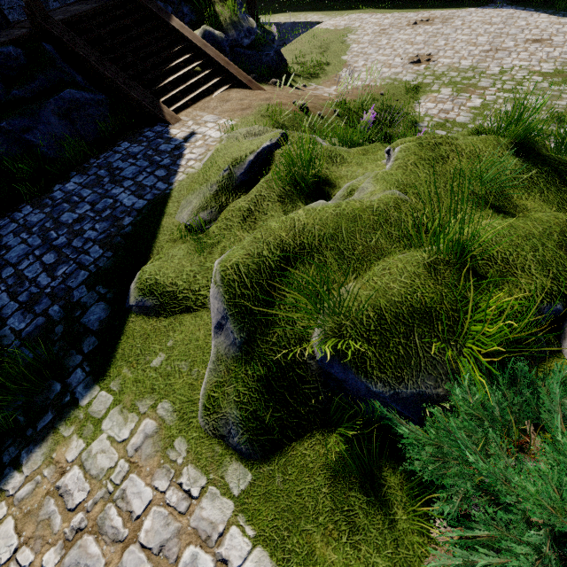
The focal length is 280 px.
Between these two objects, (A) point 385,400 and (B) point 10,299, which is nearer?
(A) point 385,400

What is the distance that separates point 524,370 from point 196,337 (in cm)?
328

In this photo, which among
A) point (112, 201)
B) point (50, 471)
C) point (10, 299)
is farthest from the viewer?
point (112, 201)

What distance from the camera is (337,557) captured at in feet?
6.96

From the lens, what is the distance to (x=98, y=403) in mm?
3334

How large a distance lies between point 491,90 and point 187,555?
1453cm

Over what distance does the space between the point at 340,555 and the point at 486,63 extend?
642 inches

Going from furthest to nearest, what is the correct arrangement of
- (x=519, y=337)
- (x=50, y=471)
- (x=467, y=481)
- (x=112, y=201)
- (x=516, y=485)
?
(x=112, y=201)
(x=50, y=471)
(x=519, y=337)
(x=467, y=481)
(x=516, y=485)

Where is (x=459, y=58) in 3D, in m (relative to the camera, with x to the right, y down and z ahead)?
(7.51, -9.62, 12.10)

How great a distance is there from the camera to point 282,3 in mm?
23828

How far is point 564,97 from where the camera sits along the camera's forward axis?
917cm

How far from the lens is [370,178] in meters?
3.86

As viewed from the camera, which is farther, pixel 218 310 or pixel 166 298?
pixel 166 298

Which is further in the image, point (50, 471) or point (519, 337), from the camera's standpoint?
point (50, 471)

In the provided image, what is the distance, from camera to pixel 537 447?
2.12m

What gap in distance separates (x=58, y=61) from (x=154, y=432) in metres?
9.60

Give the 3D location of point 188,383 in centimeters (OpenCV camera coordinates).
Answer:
(-109, 114, 325)

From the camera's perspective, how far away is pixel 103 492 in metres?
2.74

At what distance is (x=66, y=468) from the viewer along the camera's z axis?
116 inches

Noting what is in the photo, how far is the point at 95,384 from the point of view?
350 cm

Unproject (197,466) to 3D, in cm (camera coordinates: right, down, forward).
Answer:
(-82, 174, 270)

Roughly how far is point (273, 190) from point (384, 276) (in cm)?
275

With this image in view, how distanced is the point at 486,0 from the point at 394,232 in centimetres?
2417
